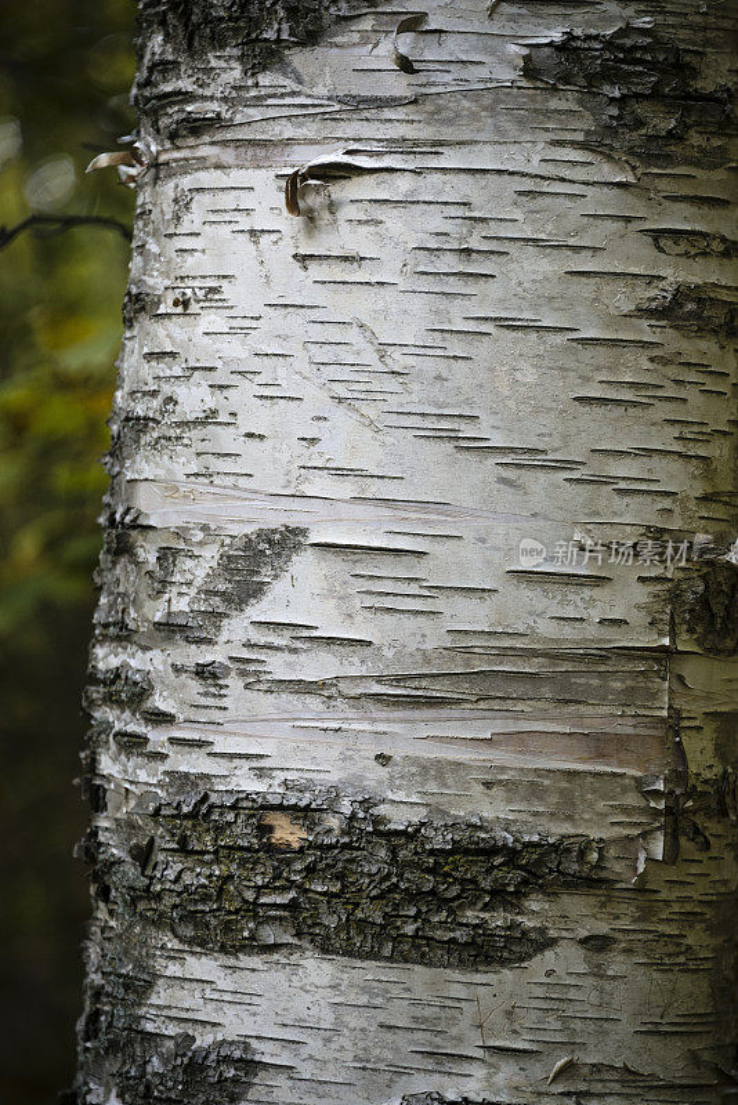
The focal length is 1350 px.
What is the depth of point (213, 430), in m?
0.66
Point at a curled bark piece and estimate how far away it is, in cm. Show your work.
Location: (322, 176)
Edges: (285, 191), (389, 166)
Size in the image = sqrt((389 - 285)^2 + (191 - 166)^2) = 107 px
Physical size: about 5.0 cm
Depth = focal length * physical size / size in the image = 1350 * 5.0 / 107 = 63.1 cm
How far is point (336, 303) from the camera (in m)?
0.63
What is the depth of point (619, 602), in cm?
63.1
